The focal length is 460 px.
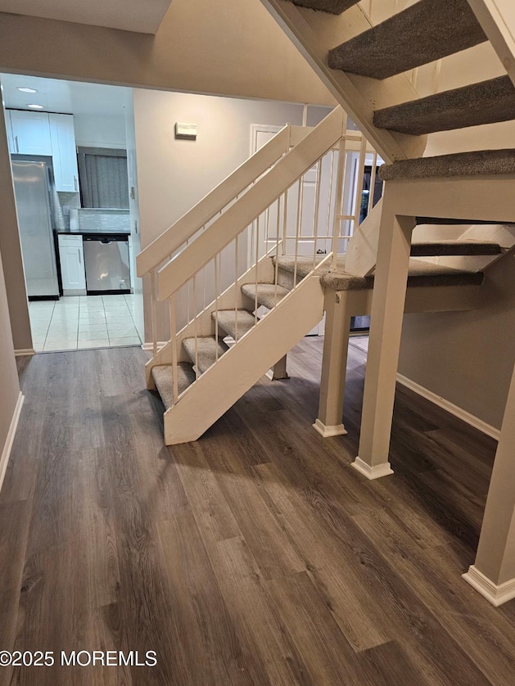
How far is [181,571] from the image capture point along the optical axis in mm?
1688

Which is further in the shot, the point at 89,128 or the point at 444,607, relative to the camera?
the point at 89,128

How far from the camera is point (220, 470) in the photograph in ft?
7.67

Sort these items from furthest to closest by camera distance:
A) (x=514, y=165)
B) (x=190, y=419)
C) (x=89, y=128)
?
(x=89, y=128) > (x=190, y=419) > (x=514, y=165)

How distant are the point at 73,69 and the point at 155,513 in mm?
2532

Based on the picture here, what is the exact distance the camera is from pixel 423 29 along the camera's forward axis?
1.33 metres

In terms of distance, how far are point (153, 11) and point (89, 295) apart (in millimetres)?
4590

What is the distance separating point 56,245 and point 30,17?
3.90m

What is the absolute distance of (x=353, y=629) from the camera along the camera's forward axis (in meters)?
1.48

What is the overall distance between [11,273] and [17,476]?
2.11 metres

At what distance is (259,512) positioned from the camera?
6.66 feet

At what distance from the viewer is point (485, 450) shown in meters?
2.62

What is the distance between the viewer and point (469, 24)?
4.17 feet

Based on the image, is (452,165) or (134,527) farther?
(134,527)

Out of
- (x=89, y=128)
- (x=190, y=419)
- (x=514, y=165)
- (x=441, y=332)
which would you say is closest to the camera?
(x=514, y=165)

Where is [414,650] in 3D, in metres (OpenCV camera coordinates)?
(0.48, 0.95, 1.41)

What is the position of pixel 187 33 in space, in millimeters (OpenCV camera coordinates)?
(-438, -1922, 2824)

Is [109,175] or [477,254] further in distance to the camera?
[109,175]

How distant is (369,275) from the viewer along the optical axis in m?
2.51

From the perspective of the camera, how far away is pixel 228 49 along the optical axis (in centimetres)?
293

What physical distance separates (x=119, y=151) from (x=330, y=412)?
5.75 m

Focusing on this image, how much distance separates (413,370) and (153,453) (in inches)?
80.9

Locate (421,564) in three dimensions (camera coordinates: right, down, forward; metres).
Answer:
(0.63, 0.85, 1.75)
